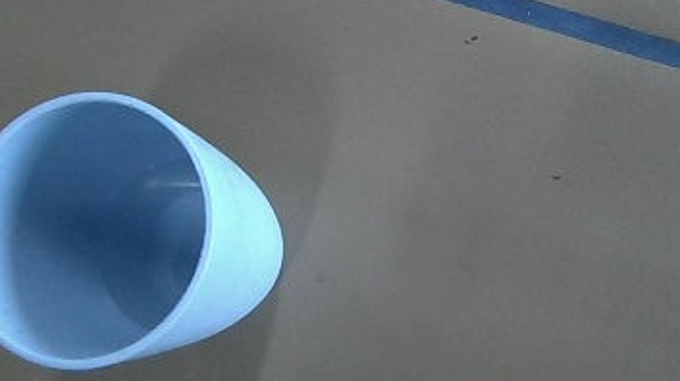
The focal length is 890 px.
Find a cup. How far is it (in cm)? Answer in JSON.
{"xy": [116, 243], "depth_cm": 32.8}
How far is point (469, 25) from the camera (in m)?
0.353
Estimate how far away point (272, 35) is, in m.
0.364
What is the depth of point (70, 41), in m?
0.376
